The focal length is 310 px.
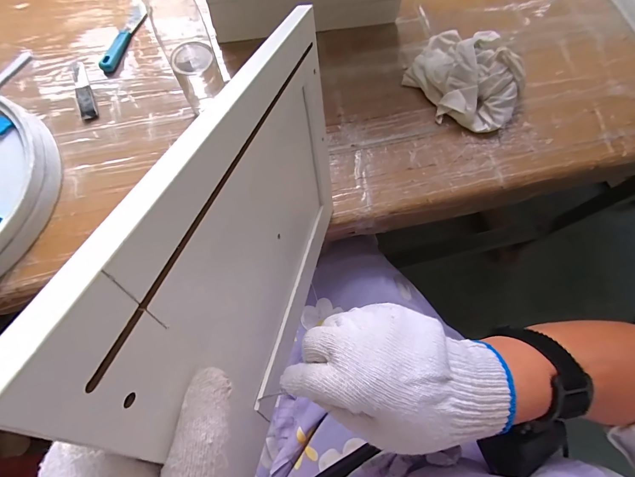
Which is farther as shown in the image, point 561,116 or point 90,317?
point 561,116

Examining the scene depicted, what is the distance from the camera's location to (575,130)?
0.481 meters

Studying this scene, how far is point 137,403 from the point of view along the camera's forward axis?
109 mm

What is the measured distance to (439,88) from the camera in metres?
0.456

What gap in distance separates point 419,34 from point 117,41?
0.481 metres

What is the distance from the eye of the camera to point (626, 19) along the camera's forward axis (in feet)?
1.898

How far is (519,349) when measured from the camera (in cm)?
22.1

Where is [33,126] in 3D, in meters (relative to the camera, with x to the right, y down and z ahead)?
(-0.367, -0.144, 0.406)

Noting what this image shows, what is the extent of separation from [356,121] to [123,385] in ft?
1.430

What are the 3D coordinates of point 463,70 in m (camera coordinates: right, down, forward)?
(0.206, -0.236, 0.443)

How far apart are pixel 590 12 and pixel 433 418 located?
2.565 ft

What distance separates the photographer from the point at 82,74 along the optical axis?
470 mm

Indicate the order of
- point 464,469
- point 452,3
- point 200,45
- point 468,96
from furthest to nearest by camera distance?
point 452,3
point 468,96
point 200,45
point 464,469

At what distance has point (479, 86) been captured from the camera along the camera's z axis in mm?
442

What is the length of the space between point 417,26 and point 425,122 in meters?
0.194

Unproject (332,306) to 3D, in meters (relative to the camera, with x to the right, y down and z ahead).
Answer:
(0.022, 0.102, 0.467)

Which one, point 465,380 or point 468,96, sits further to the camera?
point 468,96

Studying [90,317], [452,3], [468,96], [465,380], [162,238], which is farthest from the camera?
[452,3]

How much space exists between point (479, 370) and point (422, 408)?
1.96 inches

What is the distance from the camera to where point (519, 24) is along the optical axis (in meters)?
0.531

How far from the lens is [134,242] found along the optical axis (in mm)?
100

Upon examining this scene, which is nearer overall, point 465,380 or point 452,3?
point 465,380

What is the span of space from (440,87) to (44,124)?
0.561 meters
